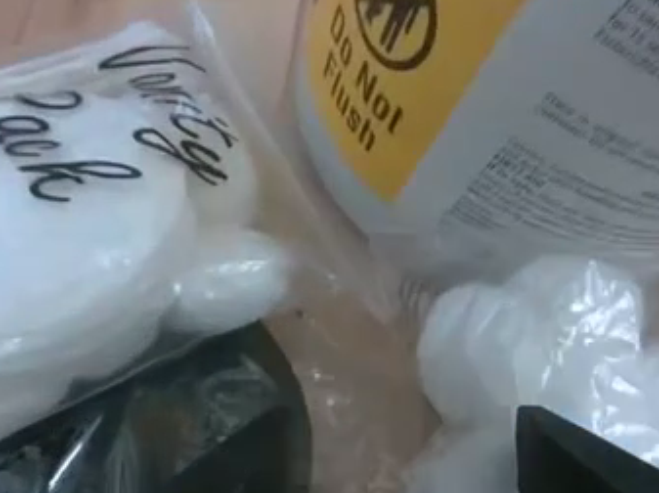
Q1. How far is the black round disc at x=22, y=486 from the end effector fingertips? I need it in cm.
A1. 6.5 centimetres.

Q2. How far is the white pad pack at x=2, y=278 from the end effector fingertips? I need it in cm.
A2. 7.0 centimetres.

